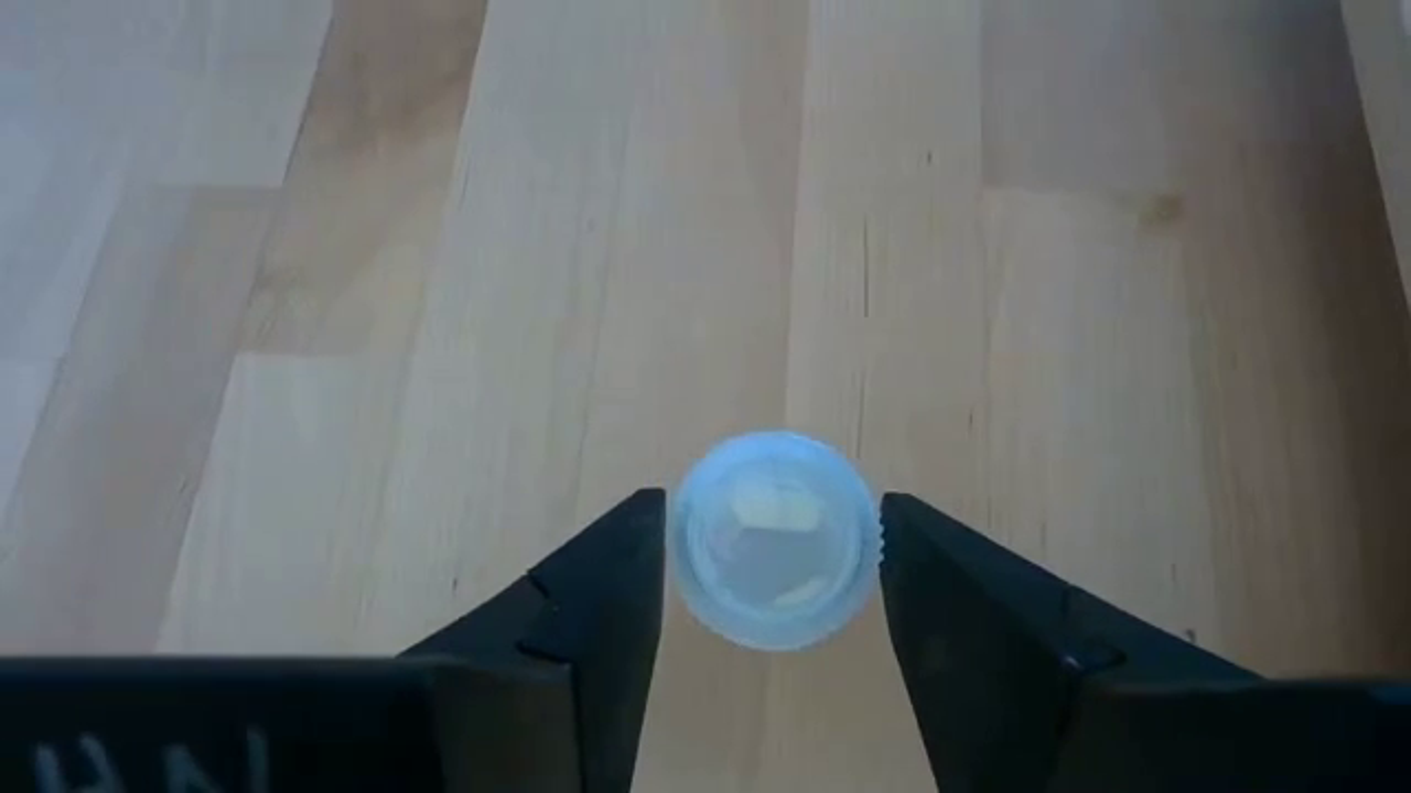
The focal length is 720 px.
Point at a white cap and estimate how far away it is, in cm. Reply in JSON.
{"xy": [777, 525], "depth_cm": 10.3}
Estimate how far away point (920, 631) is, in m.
0.088
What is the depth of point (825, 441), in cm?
16.7
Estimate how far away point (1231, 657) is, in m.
0.148
